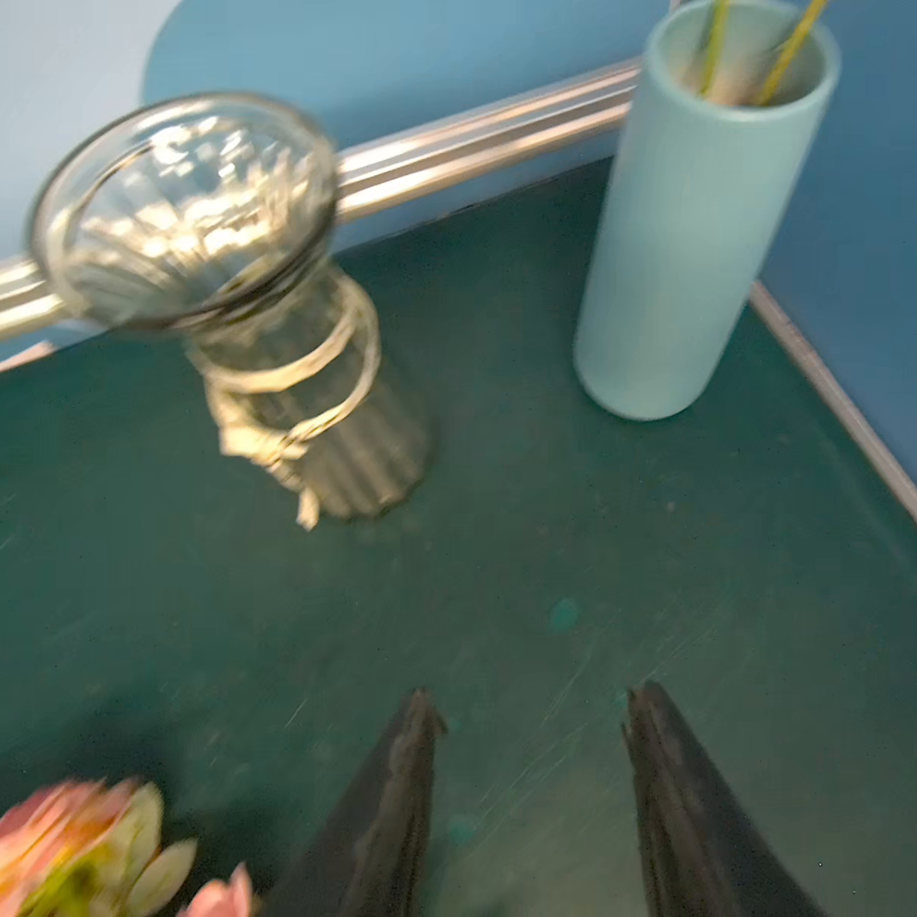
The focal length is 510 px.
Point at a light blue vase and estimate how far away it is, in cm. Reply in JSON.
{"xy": [708, 160], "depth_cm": 20.1}
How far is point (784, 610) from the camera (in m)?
0.327
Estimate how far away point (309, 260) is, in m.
0.176
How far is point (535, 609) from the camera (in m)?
0.326
